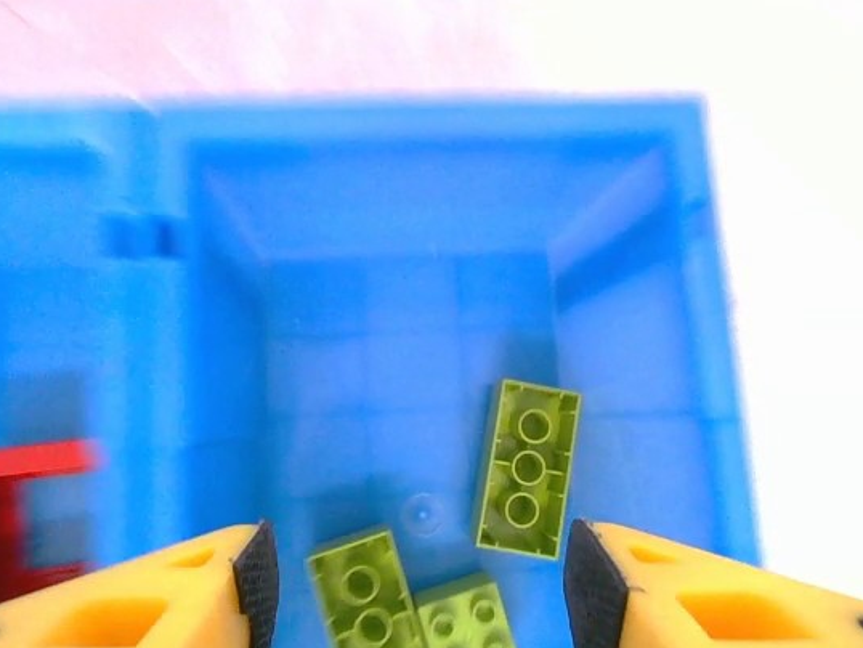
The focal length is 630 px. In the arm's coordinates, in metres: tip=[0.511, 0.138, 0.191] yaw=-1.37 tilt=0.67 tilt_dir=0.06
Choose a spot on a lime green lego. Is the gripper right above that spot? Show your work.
Lime green lego: at (534, 421)
Spot straight below the gripper: (375, 488)
Error right in the image ≈ 0.062 m
Error up in the image ≈ 0.026 m
Image right, in the arm's axes = (cos(yaw), sin(yaw)) = (cos(-1.37), sin(-1.37)) = (0.199, -0.980)
Image up, in the arm's axes = (-sin(yaw), cos(yaw)) = (0.980, 0.199)
Move = error right × image right + error up × image up = 0.062 × (0.199, -0.980) + 0.026 × (0.980, 0.199) = (0.038, -0.056) m
New position = tip + move = (0.511, 0.138) + (0.038, -0.056) = (0.549, 0.082) m
Distance to move = √(0.038² + (-0.056)²) = 0.068 m
Lined up (within 0.02 m)? 0.068 ≥ 0.02, so no
